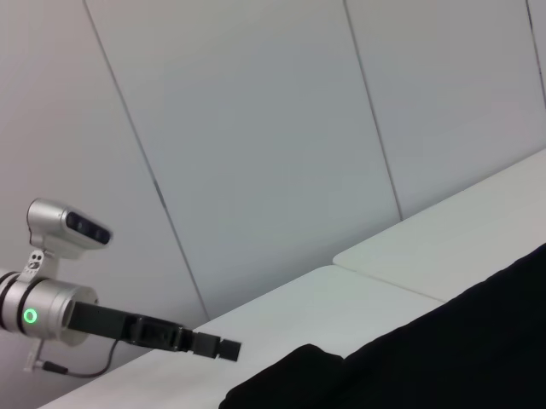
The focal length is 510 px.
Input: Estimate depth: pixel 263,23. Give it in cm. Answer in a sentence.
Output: Pixel 263,23 is at a depth of 81.1 cm.
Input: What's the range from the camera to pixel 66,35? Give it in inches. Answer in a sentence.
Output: Pixel 66,35 is at a depth of 28.2 in.
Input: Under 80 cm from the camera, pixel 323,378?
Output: yep
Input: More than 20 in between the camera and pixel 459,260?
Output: yep
